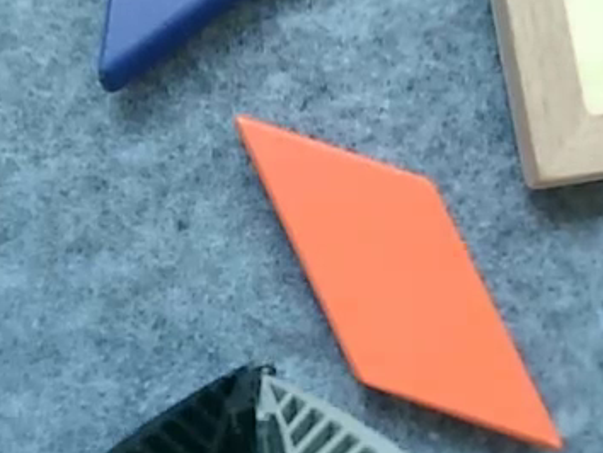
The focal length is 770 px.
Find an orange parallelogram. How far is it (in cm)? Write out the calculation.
Position in the image: (380, 249)
Endpoints: (328, 317), (465, 249)
Apparent size = sqrt((465 - 328)^2 + (317 - 249)^2) = 153 px
True size: about 2.4 cm
Depth = focal length * true size / apparent size = 770 * 2.4 / 153 = 12.1 cm
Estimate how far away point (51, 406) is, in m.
0.13
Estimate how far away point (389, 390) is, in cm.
12.2
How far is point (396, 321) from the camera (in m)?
0.12
